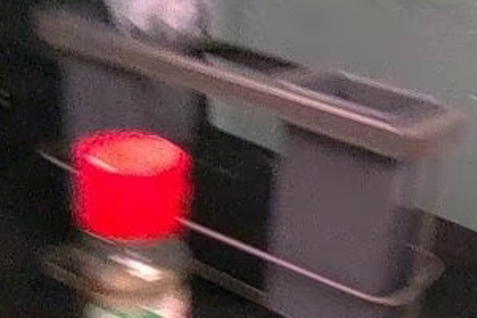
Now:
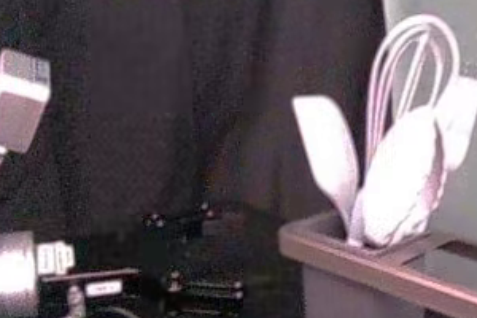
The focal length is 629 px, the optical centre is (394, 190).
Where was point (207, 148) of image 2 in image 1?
out of view
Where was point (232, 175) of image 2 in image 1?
[19, 21]
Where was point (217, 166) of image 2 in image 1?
out of view
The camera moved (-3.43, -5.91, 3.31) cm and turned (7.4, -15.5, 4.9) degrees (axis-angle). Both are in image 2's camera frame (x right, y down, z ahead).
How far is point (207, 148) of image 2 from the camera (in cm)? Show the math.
Match in image 1: out of view, so can't triangulate
Depth ≈ 93.7 cm
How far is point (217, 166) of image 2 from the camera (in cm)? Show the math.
Match in image 1: out of view, so can't triangulate
Depth ≈ 95.7 cm
